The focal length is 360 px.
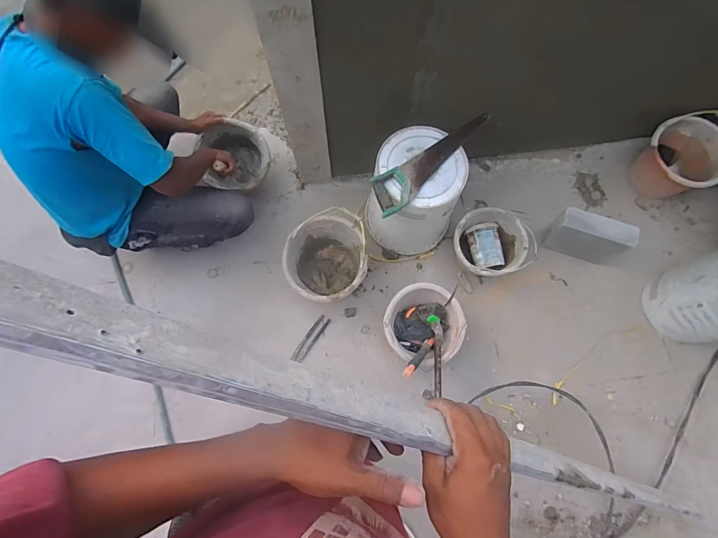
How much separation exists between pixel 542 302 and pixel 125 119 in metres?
1.362

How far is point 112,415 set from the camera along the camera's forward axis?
47.15 inches

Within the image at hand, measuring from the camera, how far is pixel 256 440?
0.294m

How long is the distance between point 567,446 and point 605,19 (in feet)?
4.201

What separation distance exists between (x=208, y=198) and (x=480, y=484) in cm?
108.6

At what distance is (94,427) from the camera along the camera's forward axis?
1193 millimetres

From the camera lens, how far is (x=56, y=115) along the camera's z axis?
30.48 inches

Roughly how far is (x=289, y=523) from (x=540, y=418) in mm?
1143

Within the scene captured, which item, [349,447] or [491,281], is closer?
[349,447]

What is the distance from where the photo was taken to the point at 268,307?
4.129 feet

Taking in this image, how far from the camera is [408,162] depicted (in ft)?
3.449

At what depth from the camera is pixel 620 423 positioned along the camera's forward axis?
1186 mm

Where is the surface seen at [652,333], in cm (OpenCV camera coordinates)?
(102.6, 22.6, 126.8)

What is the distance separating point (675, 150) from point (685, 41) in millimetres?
371

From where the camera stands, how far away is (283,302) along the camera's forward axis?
126.9 centimetres

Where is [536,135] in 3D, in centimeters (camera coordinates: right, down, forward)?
(67.6, -50.9, 140.9)

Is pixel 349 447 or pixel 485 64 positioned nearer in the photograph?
pixel 349 447

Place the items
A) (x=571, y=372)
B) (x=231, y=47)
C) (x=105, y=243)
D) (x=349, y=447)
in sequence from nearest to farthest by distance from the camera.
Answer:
(x=349, y=447), (x=105, y=243), (x=571, y=372), (x=231, y=47)

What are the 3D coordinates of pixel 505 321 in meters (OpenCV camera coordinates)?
(0.522, 0.189, 1.294)

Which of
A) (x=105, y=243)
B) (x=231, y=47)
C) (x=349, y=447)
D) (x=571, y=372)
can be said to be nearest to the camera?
(x=349, y=447)

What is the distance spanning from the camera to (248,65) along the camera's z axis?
1.581 metres

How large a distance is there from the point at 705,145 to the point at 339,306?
4.709 feet

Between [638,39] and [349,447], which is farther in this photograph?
[638,39]
